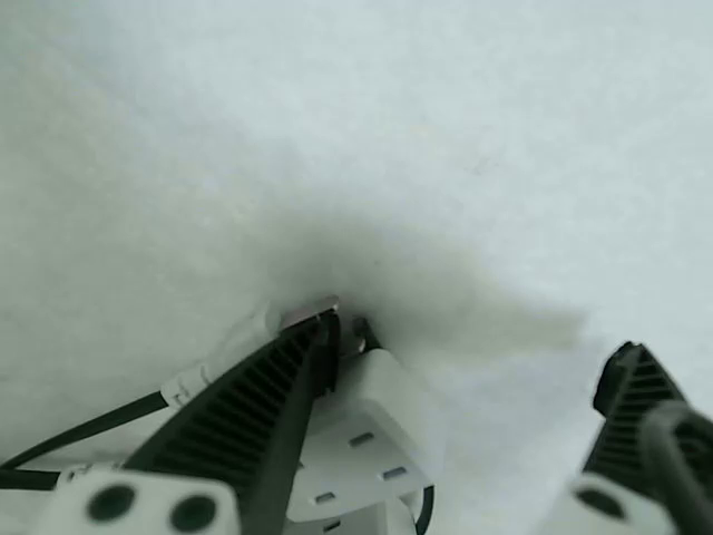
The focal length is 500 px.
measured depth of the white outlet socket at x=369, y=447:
130 mm
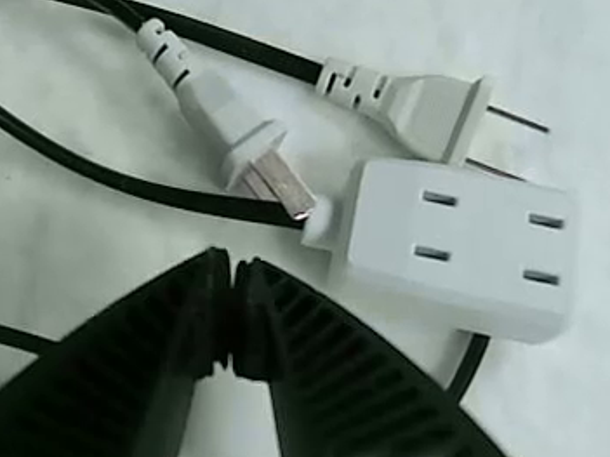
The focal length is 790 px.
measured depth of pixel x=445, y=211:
166 mm
